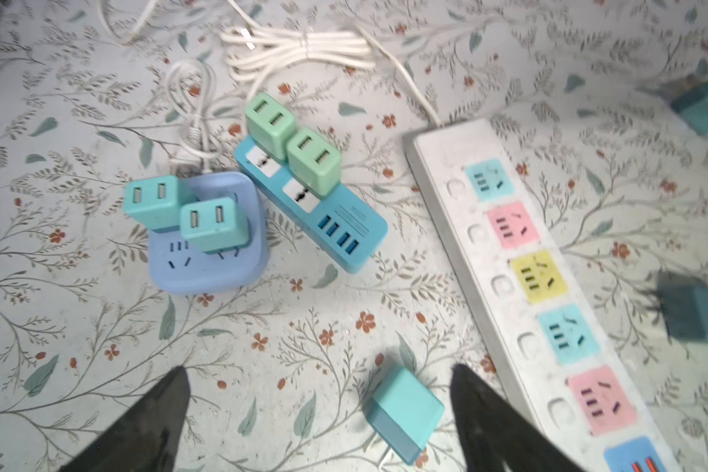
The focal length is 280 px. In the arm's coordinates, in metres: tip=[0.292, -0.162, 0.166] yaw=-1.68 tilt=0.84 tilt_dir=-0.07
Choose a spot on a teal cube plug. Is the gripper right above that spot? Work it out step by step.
Teal cube plug: at (314, 158)
Spot straight below the gripper: (323, 357)
Gap right in the image ≈ -0.005 m
Gap up in the image ≈ 0.133 m
Image right, in the arm's axes = (cos(yaw), sin(yaw)) = (cos(-1.68), sin(-1.68)) = (-0.109, -0.994)
Image up, in the arm's axes = (-sin(yaw), cos(yaw)) = (0.994, -0.109)
Move = gap right × image right + gap up × image up = -0.005 × (-0.109, -0.994) + 0.133 × (0.994, -0.109) = (0.133, -0.010) m
Goal = tip + move = (0.292, -0.162) + (0.133, -0.010) = (0.425, -0.172) m
Distance to move = √(0.133² + (-0.010)²) = 0.133 m
Lined up (within 0.02 m)? 0.133 ≥ 0.02, so no
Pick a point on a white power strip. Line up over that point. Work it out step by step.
White power strip: at (568, 386)
Spot straight below the gripper: (323, 357)
Gap right in the image ≈ 0.175 m
Gap up in the image ≈ -0.017 m
Image right, in the arm's axes = (cos(yaw), sin(yaw)) = (cos(-1.68), sin(-1.68)) = (-0.109, -0.994)
Image up, in the arm's axes = (-sin(yaw), cos(yaw)) = (0.994, -0.109)
Move = gap right × image right + gap up × image up = 0.175 × (-0.109, -0.994) + (-0.017) × (0.994, -0.109) = (-0.036, -0.172) m
Goal = tip + move = (0.292, -0.162) + (-0.036, -0.172) = (0.256, -0.334) m
Distance to move = √((-0.036)² + (-0.172)²) = 0.176 m
Lined up before the move (within 0.02 m)? 0.176 ≥ 0.02, so no
